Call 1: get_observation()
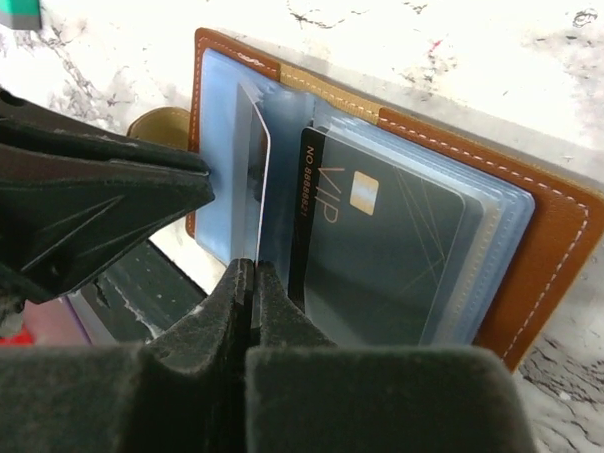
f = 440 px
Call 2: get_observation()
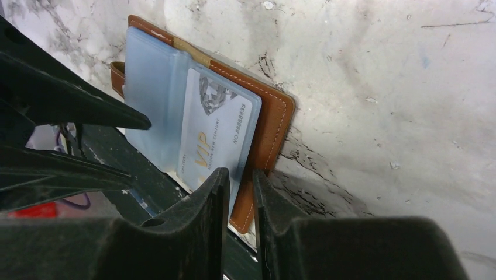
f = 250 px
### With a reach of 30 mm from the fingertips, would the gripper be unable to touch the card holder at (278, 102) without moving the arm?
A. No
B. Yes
B. Yes

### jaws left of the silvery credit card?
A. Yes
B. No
B. No

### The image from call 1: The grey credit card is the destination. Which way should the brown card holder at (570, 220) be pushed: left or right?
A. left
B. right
A. left

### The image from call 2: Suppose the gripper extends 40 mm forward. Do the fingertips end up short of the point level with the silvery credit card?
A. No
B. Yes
A. No

